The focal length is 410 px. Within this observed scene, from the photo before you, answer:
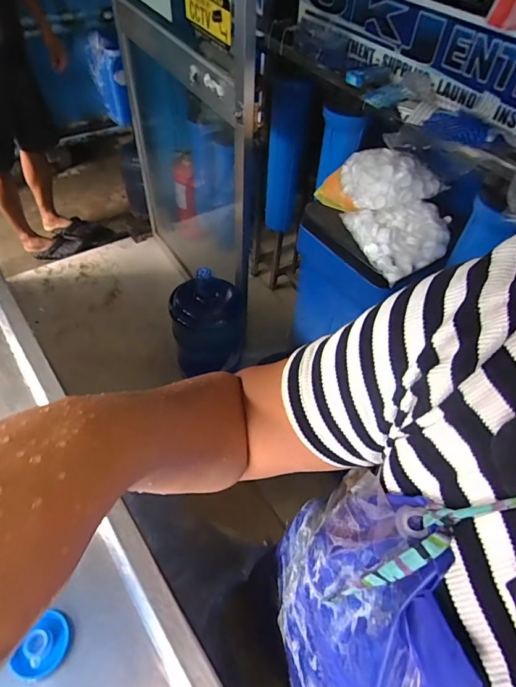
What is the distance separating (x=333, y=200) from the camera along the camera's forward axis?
1051mm

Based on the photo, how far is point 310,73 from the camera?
1.096 m

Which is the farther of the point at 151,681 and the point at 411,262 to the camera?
the point at 411,262

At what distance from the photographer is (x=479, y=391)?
7.59 inches

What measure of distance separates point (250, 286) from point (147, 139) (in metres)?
1.140

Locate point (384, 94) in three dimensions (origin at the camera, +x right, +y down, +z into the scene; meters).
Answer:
(0.281, -0.556, 0.923)

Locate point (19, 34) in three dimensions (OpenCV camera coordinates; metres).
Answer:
(-0.856, -1.108, 1.488)

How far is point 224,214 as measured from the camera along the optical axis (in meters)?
2.169

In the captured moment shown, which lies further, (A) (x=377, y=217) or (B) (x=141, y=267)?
(B) (x=141, y=267)

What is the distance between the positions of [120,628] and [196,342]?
1003 mm

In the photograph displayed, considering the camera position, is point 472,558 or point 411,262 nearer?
point 472,558

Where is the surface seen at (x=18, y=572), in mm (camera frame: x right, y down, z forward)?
(-74, 71, 129)

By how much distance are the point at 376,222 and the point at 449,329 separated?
803 mm

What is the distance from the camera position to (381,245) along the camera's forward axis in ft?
2.995

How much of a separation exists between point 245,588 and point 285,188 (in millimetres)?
1185

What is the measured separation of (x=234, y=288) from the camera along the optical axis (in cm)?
146.0

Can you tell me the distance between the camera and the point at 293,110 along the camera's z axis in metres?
1.112

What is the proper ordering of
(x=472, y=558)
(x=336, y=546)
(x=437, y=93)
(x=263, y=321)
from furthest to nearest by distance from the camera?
(x=263, y=321) → (x=437, y=93) → (x=336, y=546) → (x=472, y=558)

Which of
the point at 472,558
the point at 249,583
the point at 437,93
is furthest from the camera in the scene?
the point at 437,93

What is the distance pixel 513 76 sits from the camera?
0.787 metres

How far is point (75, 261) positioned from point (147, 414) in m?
1.976

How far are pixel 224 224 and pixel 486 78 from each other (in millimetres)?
1395

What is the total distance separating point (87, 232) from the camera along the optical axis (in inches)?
82.70
